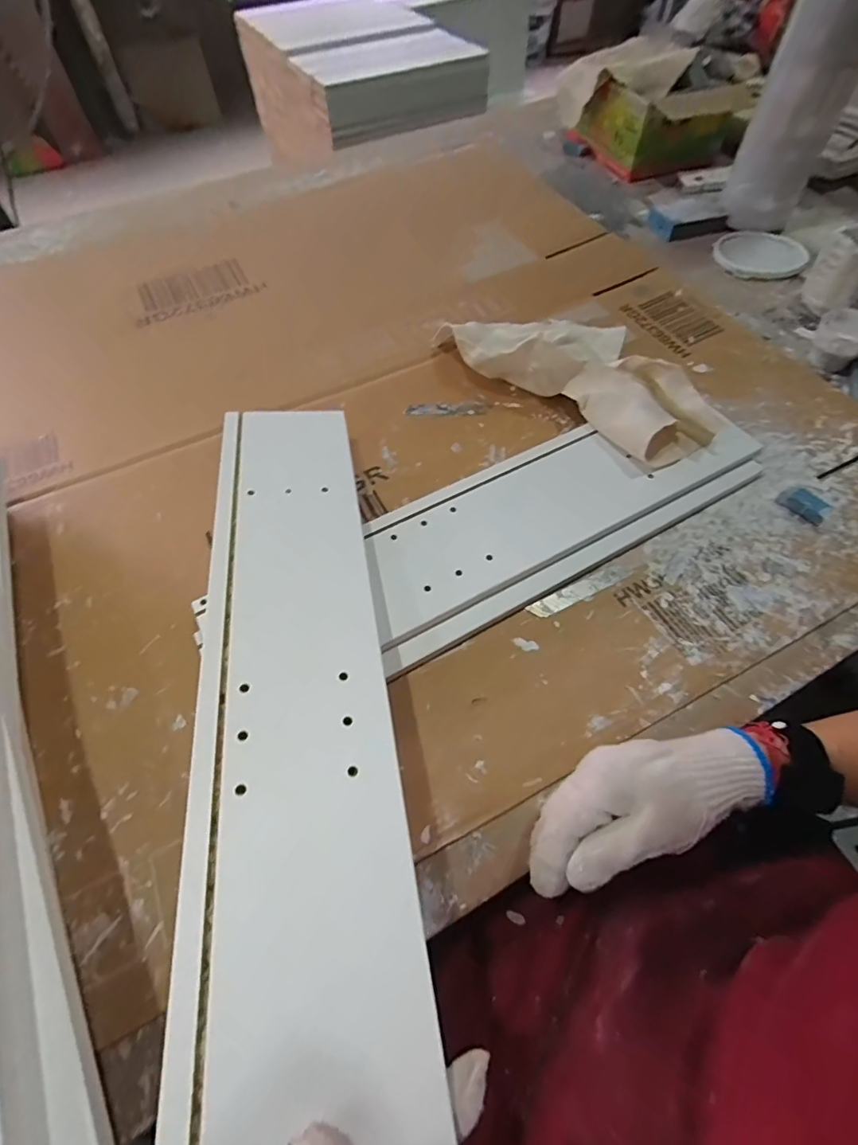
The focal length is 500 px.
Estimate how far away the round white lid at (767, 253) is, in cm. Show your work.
Opposite edges: (712, 253), (810, 258)
True size ≈ 15.2 cm
Size in the image = √((810 - 712)² + (258 - 253)²) = 98 px
Depth = focal length · true size / size in the image = 500 · 15.2 / 98 = 77.6 cm
